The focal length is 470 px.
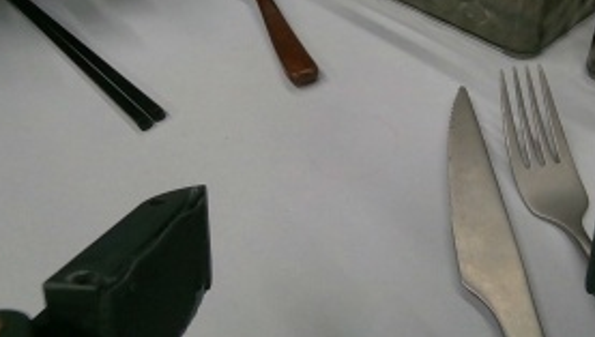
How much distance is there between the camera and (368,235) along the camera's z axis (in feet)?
0.546

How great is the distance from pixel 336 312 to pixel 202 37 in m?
0.198

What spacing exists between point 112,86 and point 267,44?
0.088 metres

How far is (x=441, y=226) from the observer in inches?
6.50

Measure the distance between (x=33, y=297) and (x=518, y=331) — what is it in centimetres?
17.1

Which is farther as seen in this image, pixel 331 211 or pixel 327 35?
pixel 327 35

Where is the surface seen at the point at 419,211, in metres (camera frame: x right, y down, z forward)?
(0.046, 0.016, 0.170)

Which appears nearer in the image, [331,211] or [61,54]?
[331,211]

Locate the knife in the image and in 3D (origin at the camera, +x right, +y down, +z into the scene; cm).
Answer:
(488, 247), at (6.6, 2.8, 15.5)

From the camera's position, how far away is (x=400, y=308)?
0.147 m

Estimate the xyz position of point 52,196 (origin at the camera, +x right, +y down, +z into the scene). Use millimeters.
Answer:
(-108, 13, 221)

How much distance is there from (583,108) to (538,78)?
2.6cm

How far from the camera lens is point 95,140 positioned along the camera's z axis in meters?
0.242

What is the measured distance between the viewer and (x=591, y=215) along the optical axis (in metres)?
0.162

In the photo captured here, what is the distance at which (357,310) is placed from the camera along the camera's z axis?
0.149 meters

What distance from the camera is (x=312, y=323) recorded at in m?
0.148

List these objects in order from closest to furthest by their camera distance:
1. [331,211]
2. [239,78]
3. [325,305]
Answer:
[325,305], [331,211], [239,78]

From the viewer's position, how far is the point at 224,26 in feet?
0.955
